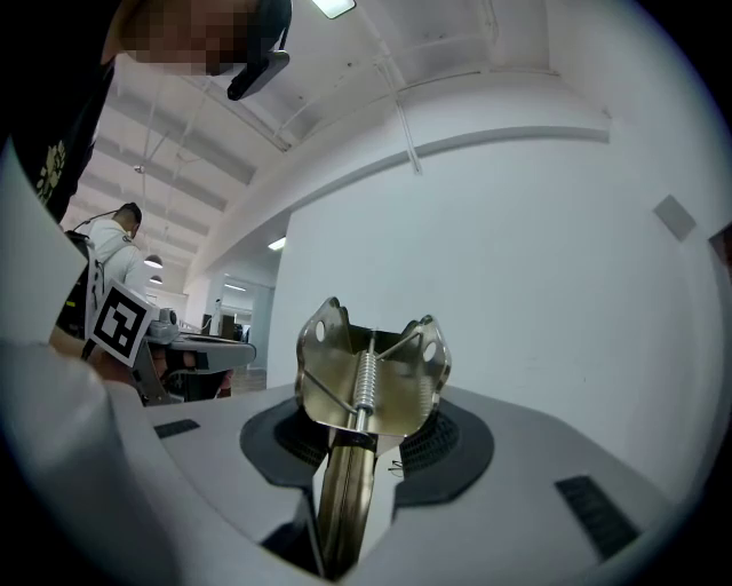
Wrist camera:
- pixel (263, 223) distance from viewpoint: 149 cm
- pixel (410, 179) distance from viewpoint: 82 cm
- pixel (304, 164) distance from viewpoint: 142 cm
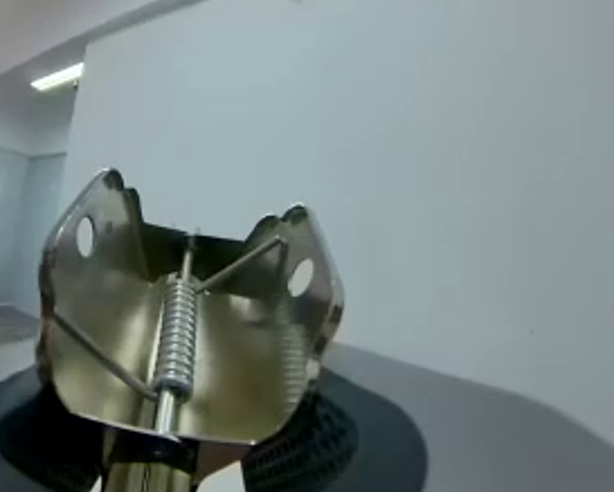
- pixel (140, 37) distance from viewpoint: 109 cm
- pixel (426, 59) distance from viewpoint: 85 cm
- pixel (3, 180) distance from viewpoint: 363 cm
